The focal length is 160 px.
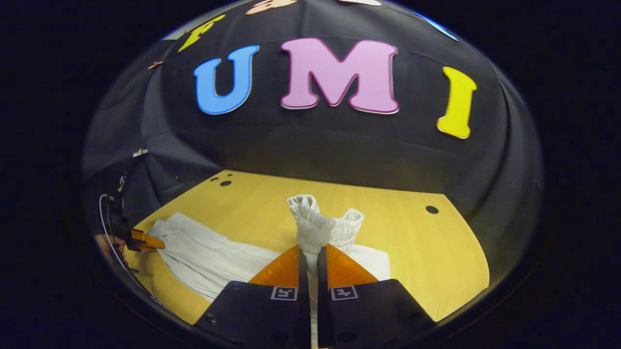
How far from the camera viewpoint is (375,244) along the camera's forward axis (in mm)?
335

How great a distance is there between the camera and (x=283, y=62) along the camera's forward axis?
1.227ft

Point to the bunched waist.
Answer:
[320, 220]

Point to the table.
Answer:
(402, 232)

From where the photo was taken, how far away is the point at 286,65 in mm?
384

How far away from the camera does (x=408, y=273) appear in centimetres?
22.7
